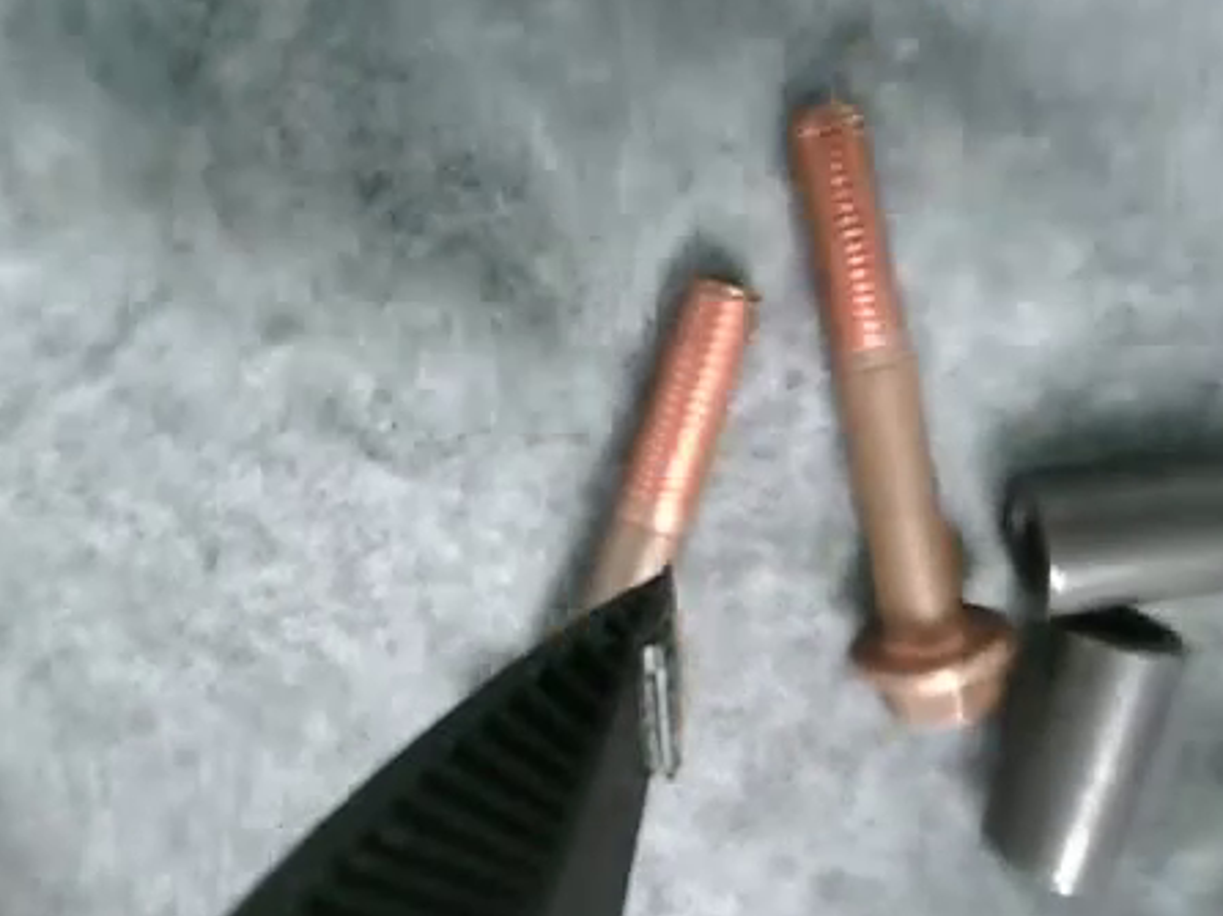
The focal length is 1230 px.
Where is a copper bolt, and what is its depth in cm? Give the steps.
Position in the image: (936, 654)
Opposite edges: (789, 149), (955, 721)
Apparent size = √((955 − 789)² + (721 − 149)²) = 596 px
True size ≈ 7.0 cm
Distance from the camera = focal length × true size / apparent size = 1230 × 7.0 / 596 = 14.4 cm
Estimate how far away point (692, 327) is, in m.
0.141
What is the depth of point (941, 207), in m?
0.145
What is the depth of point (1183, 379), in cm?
15.5
